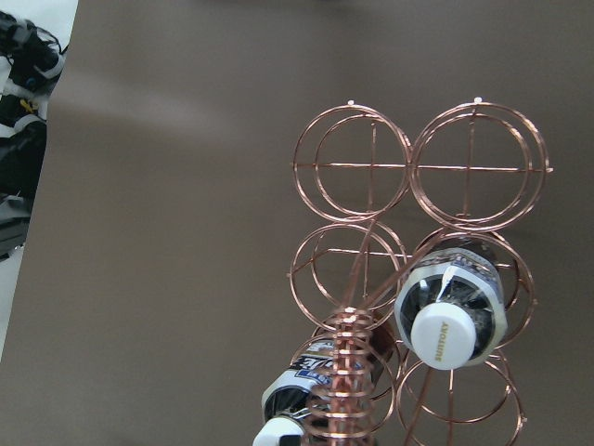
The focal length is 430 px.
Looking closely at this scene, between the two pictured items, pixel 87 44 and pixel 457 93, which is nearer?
pixel 457 93

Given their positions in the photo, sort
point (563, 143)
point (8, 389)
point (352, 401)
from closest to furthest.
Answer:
point (352, 401) < point (563, 143) < point (8, 389)

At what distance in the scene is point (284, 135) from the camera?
0.526 meters

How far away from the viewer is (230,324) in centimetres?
54.4

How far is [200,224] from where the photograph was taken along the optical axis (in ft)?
1.806

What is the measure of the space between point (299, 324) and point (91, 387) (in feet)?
1.008

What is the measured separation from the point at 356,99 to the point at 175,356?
1.292 feet

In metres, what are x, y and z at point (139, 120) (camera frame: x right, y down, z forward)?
(-0.207, -0.138, 0.567)

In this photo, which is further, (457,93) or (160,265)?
(160,265)

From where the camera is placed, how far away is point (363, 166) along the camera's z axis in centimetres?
49.9

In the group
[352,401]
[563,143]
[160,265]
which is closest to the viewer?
[352,401]

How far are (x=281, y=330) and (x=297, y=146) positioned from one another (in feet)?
0.736

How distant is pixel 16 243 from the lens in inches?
24.96

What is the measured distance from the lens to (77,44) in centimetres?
58.5

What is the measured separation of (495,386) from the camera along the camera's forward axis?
478mm

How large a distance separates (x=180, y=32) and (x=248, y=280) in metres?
0.327

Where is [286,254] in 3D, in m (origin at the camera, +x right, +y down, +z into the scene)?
(-0.014, 0.035, 0.527)

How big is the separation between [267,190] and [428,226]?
0.195 metres

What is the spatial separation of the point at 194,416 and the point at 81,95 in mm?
453

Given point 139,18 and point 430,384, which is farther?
point 139,18

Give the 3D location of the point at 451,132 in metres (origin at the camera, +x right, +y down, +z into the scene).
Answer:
(0.173, -0.104, 0.484)

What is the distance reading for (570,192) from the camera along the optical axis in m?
0.459

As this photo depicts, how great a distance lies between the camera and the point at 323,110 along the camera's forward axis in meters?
0.515
